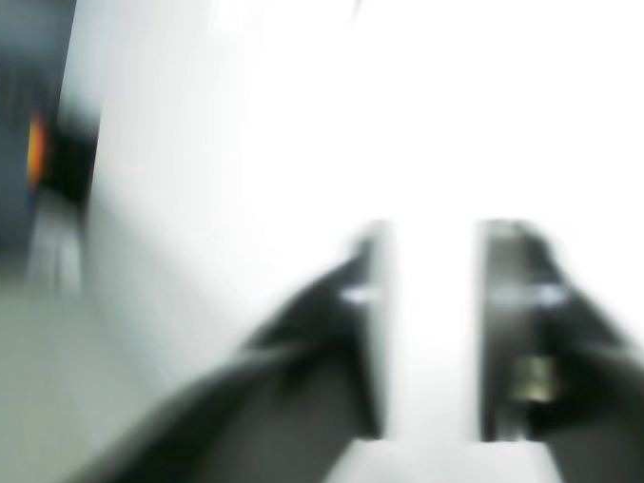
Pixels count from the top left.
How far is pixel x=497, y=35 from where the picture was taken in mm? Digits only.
280

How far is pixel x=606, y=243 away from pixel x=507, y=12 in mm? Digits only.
141

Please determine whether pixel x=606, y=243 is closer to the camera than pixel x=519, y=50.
Yes

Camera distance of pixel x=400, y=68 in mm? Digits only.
347

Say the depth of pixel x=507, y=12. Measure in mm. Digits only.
273

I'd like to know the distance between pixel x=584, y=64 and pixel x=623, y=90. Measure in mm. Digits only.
26

